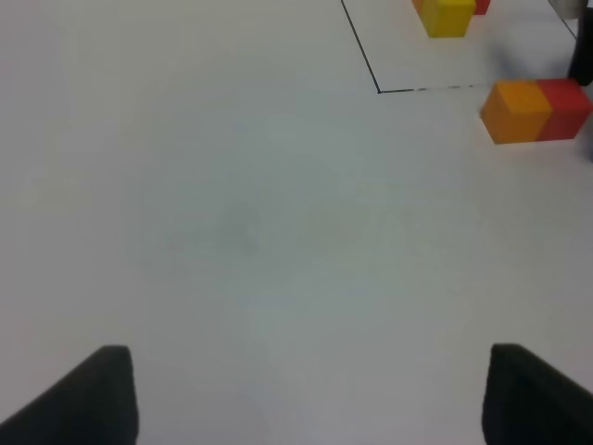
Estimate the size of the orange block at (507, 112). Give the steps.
Real size: about 6.2 cm
Endpoints: (481, 112), (551, 112)
Size in pixels = 551 - 481 = 70 px
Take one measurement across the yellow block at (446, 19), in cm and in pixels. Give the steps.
Real size: about 5.1 cm
Endpoints: (422, 19), (470, 19)
Size in pixels = 470 - 422 = 48 px
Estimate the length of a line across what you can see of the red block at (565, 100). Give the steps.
Real size: about 5.2 cm
Endpoints: (565, 79), (565, 138)
Size in pixels = 138 - 79 = 59 px
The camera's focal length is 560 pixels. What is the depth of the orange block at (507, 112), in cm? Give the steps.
Depth = focal length * real size / size in pixels = 560 * 6.2 / 70 = 49.6 cm
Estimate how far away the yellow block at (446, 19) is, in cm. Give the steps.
Depth = focal length * real size / size in pixels = 560 * 5.1 / 48 = 59.5 cm
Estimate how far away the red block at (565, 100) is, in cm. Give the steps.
Depth = focal length * real size / size in pixels = 560 * 5.2 / 59 = 49.4 cm
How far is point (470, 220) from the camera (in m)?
0.45
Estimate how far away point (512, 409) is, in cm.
10.3
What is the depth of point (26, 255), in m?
0.40
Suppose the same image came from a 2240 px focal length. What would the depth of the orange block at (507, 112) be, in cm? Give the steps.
Depth = focal length * real size / size in pixels = 2240 * 6.2 / 70 = 198.4 cm
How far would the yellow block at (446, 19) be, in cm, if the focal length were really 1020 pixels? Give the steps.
Depth = focal length * real size / size in pixels = 1020 * 5.1 / 48 = 108.4 cm
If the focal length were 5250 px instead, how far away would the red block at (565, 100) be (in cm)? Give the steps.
Depth = focal length * real size / size in pixels = 5250 * 5.2 / 59 = 462.7 cm
